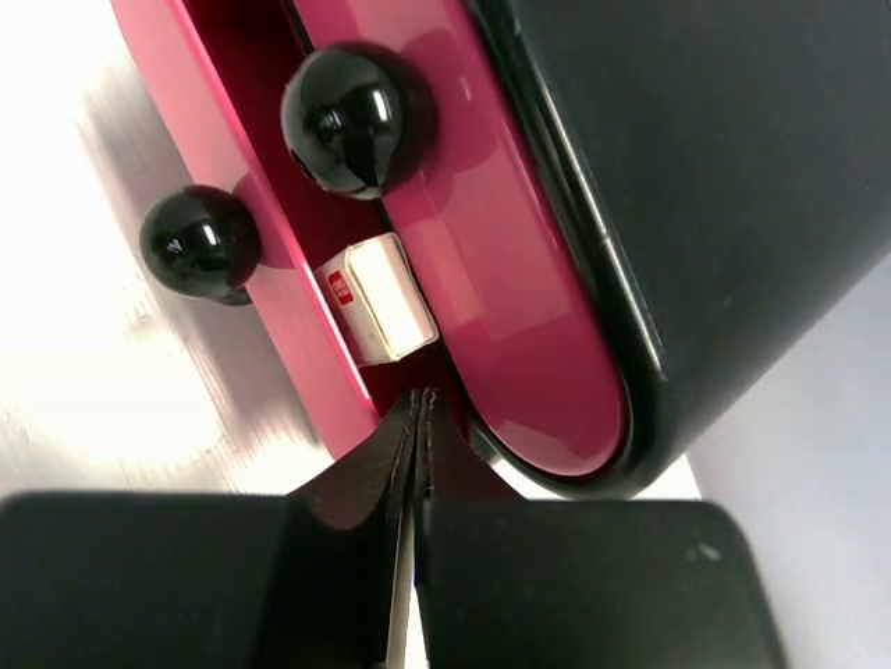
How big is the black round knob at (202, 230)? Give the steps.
Physical span ≈ 2.9 cm
Opposite edges: (189, 296), (211, 187)
Span in the image = sqrt((211 - 189)^2 + (296 - 187)^2) = 111 px
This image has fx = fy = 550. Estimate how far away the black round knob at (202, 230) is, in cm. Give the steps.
Depth = focal length * physical span / span in the image = 550 * 2.9 / 111 = 14.4 cm
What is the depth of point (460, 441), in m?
0.106
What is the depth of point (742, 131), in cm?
12.5
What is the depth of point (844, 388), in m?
0.294
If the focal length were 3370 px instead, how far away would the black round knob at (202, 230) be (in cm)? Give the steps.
Depth = focal length * physical span / span in the image = 3370 * 2.9 / 111 = 88.0 cm
